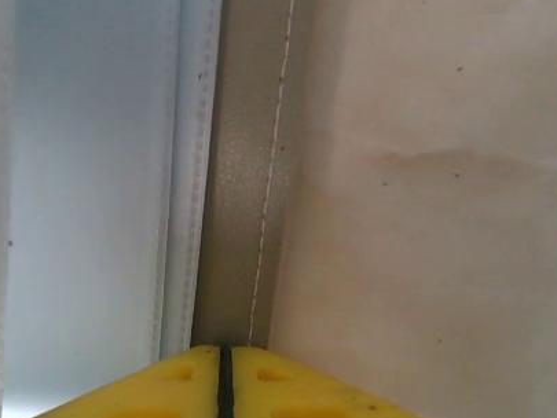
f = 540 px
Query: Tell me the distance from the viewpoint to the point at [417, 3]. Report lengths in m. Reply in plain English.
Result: 0.077 m from the camera.
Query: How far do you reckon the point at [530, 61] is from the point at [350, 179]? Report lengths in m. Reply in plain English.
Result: Looks like 0.030 m.
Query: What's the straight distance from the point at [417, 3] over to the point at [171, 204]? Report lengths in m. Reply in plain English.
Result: It's about 0.047 m.
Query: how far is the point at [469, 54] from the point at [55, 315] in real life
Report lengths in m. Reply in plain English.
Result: Around 0.078 m, point to point.
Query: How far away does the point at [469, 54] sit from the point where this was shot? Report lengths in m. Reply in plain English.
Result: It's roughly 0.078 m from the lens.
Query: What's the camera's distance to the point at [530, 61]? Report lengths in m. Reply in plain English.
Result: It's 0.078 m away.
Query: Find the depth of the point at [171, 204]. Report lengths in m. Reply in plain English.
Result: Roughly 0.084 m from the viewpoint.
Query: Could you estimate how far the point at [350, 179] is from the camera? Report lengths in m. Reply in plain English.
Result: It's 0.086 m away.
